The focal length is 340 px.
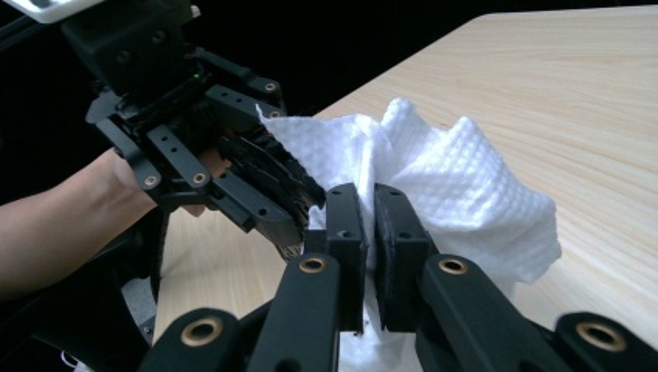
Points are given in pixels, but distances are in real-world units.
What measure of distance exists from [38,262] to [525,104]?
49.3 cm

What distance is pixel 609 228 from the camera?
0.635 feet

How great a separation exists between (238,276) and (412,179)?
0.794 ft

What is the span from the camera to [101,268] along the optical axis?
38.9 centimetres

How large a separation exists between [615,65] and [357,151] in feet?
1.095

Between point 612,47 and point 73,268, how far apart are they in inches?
23.53

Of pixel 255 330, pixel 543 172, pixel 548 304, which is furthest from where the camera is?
pixel 543 172

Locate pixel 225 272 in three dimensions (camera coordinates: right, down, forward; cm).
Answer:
(-9.9, 8.3, 32.3)

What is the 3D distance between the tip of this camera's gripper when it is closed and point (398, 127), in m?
0.033

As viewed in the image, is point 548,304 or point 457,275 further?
point 548,304

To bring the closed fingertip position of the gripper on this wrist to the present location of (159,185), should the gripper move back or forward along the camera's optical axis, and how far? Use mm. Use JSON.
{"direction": "forward", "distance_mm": 39}

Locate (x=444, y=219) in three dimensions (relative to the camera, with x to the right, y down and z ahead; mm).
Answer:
(35, 10, 102)

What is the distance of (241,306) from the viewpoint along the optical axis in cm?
27.7

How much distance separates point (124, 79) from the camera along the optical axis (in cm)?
16.6

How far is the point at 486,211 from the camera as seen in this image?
99 millimetres

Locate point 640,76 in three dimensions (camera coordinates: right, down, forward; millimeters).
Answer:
(260, -91, 280)

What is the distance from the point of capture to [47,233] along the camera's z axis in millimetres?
304

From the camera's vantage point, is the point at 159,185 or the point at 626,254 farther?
the point at 626,254

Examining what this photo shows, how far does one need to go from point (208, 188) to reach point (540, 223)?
12.8cm

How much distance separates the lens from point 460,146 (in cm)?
11.5

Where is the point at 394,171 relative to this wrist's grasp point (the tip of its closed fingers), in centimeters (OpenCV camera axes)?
(1.4, -1.2, 0.3)

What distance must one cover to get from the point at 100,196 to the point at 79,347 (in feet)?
0.871

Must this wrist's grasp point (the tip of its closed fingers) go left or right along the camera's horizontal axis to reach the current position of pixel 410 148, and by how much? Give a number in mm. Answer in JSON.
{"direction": "right", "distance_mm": 21}

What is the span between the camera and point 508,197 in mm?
100

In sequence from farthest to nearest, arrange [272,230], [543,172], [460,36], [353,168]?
[460,36]
[543,172]
[272,230]
[353,168]

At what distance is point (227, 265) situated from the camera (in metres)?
0.329
